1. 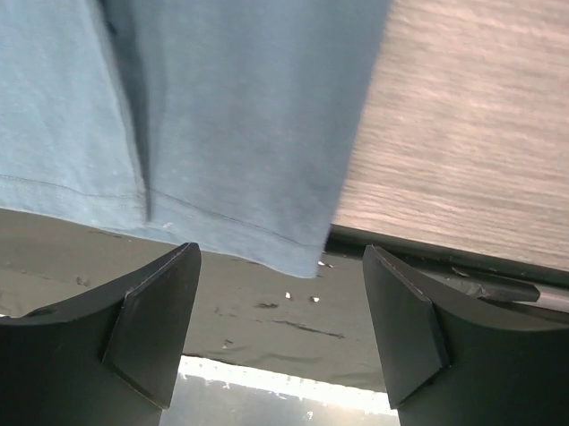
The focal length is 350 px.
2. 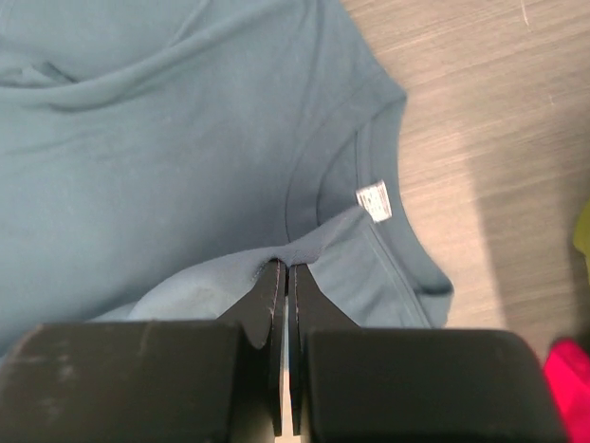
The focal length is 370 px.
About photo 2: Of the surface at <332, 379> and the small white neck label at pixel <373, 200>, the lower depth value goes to the surface at <332, 379>.
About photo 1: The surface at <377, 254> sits 13.4 centimeters from the camera.
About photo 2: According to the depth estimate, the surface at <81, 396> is 3.1 centimeters from the camera.
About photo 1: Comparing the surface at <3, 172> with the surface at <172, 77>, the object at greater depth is the surface at <3, 172>.
